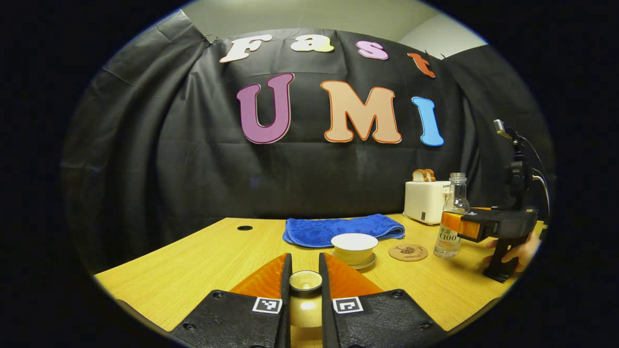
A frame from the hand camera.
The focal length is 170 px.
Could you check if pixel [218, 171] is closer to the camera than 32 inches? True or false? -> true
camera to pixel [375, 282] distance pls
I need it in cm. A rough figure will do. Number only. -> 20
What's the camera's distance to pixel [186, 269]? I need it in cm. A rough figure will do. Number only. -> 19
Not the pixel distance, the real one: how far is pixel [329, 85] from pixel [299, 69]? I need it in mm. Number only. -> 180
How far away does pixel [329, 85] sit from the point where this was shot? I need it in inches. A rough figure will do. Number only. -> 25
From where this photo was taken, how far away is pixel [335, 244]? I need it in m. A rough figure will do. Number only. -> 0.27
